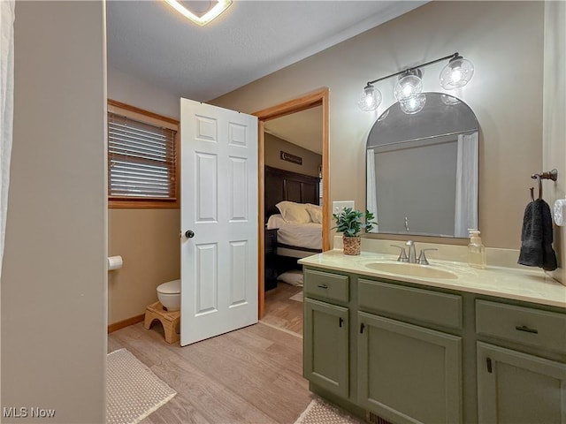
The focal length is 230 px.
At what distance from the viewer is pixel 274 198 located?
14.1 ft

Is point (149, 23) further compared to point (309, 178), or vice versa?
point (309, 178)

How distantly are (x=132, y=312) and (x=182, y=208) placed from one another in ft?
4.17

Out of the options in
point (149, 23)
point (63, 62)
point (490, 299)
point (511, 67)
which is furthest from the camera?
point (149, 23)

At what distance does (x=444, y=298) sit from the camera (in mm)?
1008

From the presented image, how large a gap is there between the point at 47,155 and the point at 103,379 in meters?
0.59

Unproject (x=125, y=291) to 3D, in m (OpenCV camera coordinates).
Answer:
(-1.54, 0.78, 2.27)

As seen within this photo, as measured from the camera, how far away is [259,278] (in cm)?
248

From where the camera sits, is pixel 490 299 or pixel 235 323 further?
pixel 235 323

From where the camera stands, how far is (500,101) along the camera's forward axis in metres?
1.29

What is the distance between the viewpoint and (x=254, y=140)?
2373mm

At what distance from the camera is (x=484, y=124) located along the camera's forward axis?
1.33 meters

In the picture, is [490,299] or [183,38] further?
[183,38]

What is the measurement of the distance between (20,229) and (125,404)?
1451 millimetres

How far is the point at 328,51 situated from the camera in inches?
74.8

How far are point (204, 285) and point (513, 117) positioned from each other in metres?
2.41

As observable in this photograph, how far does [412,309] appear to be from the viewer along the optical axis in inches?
42.4

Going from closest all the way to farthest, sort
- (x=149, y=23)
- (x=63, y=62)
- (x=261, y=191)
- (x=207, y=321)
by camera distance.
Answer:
(x=63, y=62) < (x=149, y=23) < (x=207, y=321) < (x=261, y=191)

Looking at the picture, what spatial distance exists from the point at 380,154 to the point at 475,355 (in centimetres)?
123

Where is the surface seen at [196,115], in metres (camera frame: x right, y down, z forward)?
(-0.76, -0.85, 2.04)

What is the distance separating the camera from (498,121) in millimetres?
1295

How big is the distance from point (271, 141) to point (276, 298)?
9.03 ft

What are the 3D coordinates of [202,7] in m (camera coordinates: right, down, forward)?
(-0.54, -1.36, 1.55)
